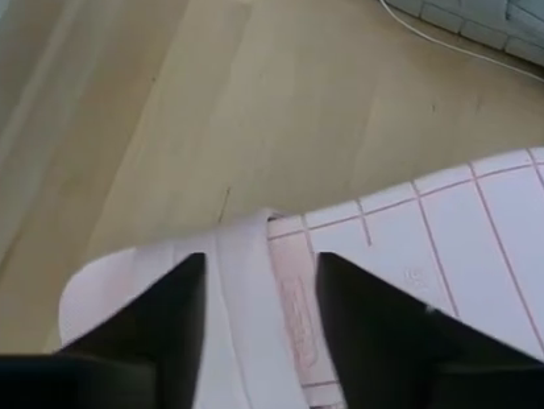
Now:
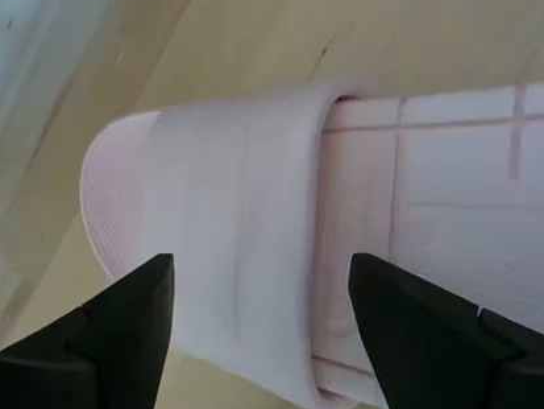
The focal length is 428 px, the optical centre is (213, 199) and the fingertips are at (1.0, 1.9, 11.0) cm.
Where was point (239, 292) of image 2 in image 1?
[241, 357]
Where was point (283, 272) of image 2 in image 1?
[270, 332]
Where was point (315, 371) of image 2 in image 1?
[305, 395]
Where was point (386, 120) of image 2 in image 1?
[297, 228]
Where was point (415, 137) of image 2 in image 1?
[315, 233]
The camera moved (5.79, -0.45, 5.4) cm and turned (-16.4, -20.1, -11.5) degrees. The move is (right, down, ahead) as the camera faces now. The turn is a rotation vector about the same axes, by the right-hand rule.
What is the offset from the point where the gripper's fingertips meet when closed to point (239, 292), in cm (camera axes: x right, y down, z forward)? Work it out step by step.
Same point in image 1: (241, 357)
Lens distortion: small
Without the rotation = (241, 357) rotated by (16.4, 20.1, 11.5) degrees = (373, 252)
Shift in x = 373 - 239 = 134 px
Pixels from centre = 373 - 213 = 160 px
Depth = (focal length * move right - pixels from centre * move ahead) / shift = (428 * 5.79 - 160 * 5.4) / 134 = (2478.12 - 864) / 134 = 1614.12 / 134 = 12.0 cm
Right of the camera = (x - centre x) * depth / focal length = (239 - 213) * 12.0 / 428 = 0.7 cm
Down from the camera = (y - centre y) * depth / focal length = (292 - 199) * 12.0 / 428 = 2.6 cm
Offset = (right, down, depth) - fingertips = (0.7, 2.6, 12.0) - (1.0, 1.9, 11.0) = (-0.3, 0.7, 1.0) cm
Between the fingers? maybe
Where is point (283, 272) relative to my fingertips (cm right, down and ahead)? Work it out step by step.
Same point in image 1: (270, 332)
Lens distortion: small
Without the rotation = (270, 332) rotated by (16.4, 20.1, 11.5) degrees = (412, 237)
Shift in x = 412 - 283 = 129 px
Pixels from centre = 412 - 213 = 199 px
Depth = (focal length * move right - pixels from centre * move ahead) / shift = (428 * 5.79 - 199 * 5.4) / 129 = (2478.12 - 1074.6) / 129 = 1403.52 / 129 = 10.9 cm
Right of the camera = (x - centre x) * depth / focal length = (283 - 213) * 10.9 / 428 = 1.8 cm
Down from the camera = (y - centre y) * depth / focal length = (272 - 199) * 10.9 / 428 = 1.9 cm
Offset = (right, down, depth) - fingertips = (1.8, 1.9, 10.9) - (1.0, 1.9, 11.0) = (0.8, 0.0, -0.1) cm
Between the fingers? yes
